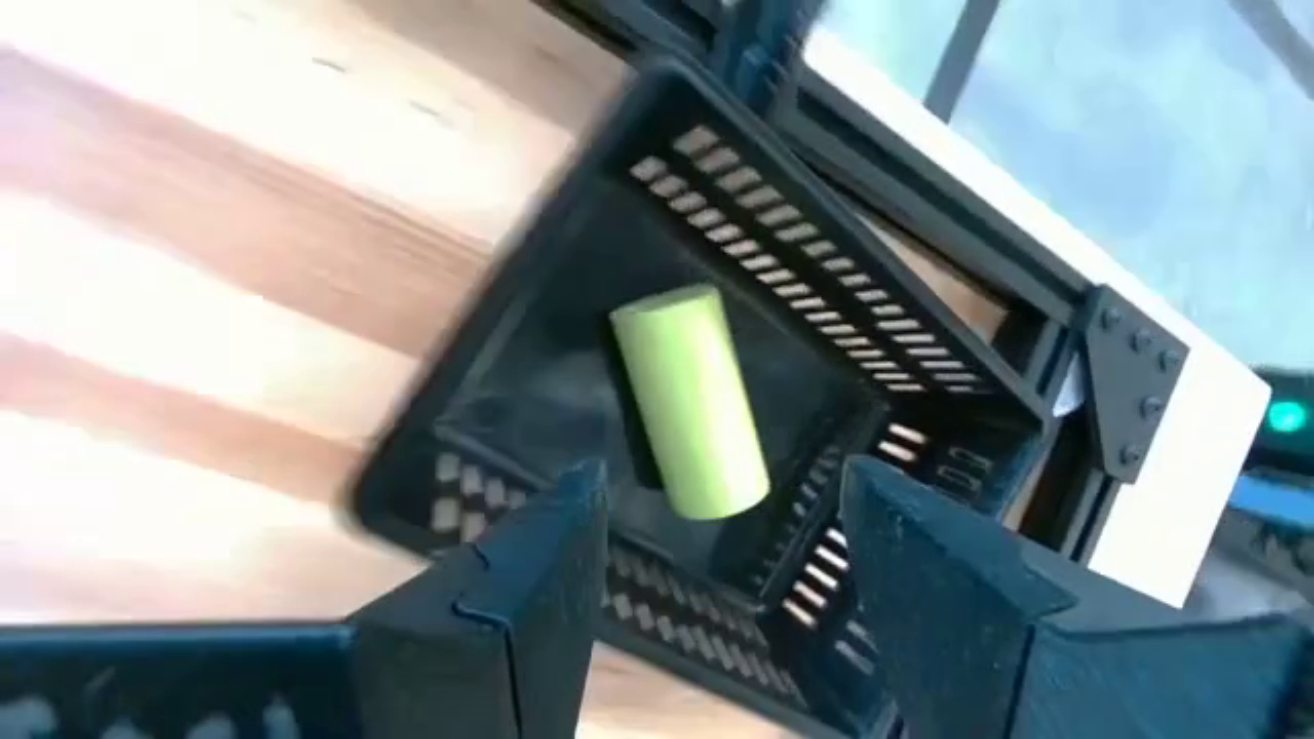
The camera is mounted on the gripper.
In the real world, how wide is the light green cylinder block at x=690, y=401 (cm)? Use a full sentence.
The width of the light green cylinder block at x=690, y=401 is 3.1 centimeters.
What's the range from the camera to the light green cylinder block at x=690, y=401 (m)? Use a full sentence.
The z-distance from the camera to the light green cylinder block at x=690, y=401 is 0.185 meters.
